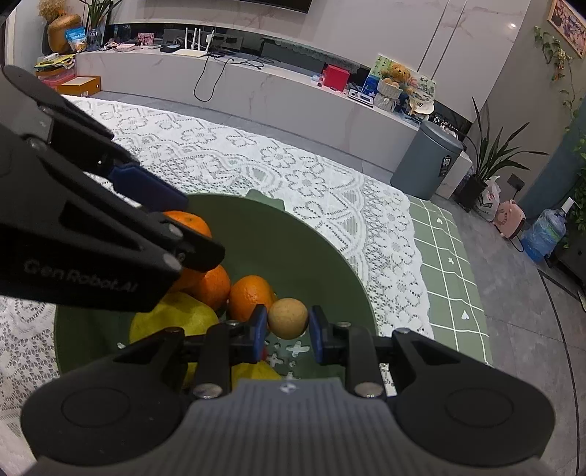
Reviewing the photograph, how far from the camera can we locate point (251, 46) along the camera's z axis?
4.536ft

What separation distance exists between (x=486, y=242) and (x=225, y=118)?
1.72m

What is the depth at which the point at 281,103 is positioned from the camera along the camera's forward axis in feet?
4.42

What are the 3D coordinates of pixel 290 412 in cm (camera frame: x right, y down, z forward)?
(0.0, 3.2, 4.6)

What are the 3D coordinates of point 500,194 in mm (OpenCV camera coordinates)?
(1616, -401, 1613)

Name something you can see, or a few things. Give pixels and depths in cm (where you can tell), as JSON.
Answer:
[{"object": "yellow fruit", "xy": [172, 322]}, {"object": "small tan round fruit", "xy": [288, 318], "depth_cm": 14.4}, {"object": "bowl", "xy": [293, 242], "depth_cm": 21.4}]

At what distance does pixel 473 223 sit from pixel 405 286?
1.55m

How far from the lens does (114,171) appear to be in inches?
4.49

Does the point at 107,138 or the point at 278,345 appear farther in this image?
the point at 278,345

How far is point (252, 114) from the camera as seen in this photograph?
141.5 centimetres

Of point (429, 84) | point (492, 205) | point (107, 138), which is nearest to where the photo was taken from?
point (107, 138)

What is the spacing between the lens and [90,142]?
0.10 metres

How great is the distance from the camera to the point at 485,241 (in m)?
1.36

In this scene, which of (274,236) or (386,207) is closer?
(274,236)

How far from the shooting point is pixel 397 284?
1.021 ft

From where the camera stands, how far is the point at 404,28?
3.555 ft

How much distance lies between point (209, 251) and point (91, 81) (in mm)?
2081

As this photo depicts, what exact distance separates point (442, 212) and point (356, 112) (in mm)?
1050
